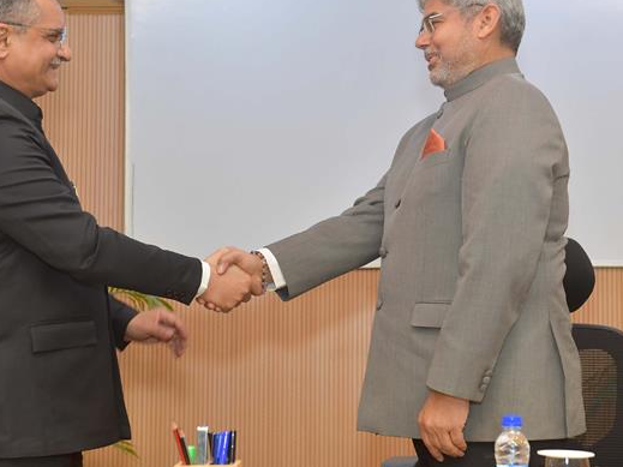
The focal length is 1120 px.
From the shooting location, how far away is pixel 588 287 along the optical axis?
278 cm

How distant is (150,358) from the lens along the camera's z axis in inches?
171

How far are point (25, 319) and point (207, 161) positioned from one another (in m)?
2.01

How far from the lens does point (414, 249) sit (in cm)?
239

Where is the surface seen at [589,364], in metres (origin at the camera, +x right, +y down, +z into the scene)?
(0.73, 0.34, 2.94)

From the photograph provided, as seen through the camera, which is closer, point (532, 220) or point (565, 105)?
point (532, 220)

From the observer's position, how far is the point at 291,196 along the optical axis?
14.0ft

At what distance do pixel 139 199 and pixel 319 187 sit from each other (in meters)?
0.69

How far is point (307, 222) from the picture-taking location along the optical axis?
13.9 feet

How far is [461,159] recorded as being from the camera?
238cm

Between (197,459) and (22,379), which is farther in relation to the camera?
(22,379)

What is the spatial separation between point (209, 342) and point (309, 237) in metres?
1.54

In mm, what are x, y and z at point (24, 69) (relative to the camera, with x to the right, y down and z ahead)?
(-652, -374, 2513)

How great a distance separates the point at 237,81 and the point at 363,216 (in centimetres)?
150

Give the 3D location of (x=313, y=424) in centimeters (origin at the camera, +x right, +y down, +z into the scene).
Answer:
(1, 73, 431)

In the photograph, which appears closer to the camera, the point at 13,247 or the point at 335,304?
the point at 13,247

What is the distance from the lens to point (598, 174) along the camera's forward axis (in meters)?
4.21

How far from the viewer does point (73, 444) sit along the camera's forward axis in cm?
232

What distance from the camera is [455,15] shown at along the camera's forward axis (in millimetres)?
2482

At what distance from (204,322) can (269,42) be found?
1106mm

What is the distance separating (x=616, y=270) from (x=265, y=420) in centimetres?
145

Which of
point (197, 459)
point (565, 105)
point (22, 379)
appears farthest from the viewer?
point (565, 105)

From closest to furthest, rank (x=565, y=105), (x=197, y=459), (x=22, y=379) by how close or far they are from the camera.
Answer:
(x=197, y=459) < (x=22, y=379) < (x=565, y=105)
